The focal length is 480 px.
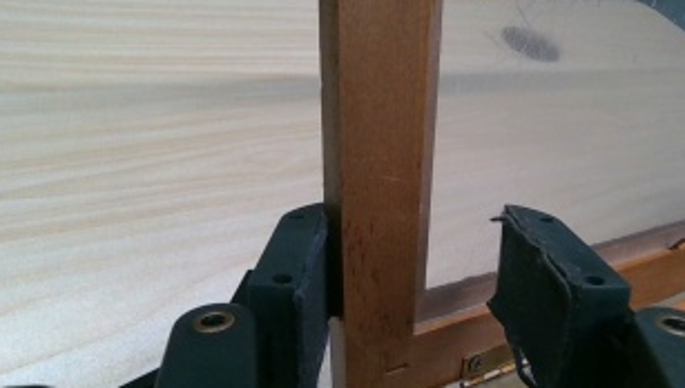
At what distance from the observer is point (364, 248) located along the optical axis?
0.087 metres

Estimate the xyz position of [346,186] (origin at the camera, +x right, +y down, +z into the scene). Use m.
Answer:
(0.001, -0.001, 0.082)

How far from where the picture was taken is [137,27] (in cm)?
27.4

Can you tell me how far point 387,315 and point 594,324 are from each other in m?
0.038

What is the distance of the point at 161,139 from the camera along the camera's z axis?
22.1 cm

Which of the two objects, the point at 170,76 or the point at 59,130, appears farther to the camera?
the point at 170,76

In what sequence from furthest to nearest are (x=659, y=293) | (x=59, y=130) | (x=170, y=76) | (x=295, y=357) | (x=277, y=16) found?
(x=277, y=16) → (x=170, y=76) → (x=59, y=130) → (x=659, y=293) → (x=295, y=357)

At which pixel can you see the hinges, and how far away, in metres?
(485, 369), 0.103 metres

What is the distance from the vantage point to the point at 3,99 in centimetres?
21.6

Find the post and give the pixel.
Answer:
(380, 154)

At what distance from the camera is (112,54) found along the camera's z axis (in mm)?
253

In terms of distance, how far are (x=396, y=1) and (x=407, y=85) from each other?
0.013 metres

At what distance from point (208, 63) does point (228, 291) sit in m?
0.141

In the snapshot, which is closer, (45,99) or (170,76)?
(45,99)

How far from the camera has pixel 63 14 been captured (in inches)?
10.48

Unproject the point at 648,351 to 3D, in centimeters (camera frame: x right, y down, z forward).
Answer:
(4.0, 2.1, 6.0)

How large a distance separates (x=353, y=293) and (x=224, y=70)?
0.672ft

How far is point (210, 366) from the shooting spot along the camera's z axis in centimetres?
6.0

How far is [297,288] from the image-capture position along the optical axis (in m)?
0.073
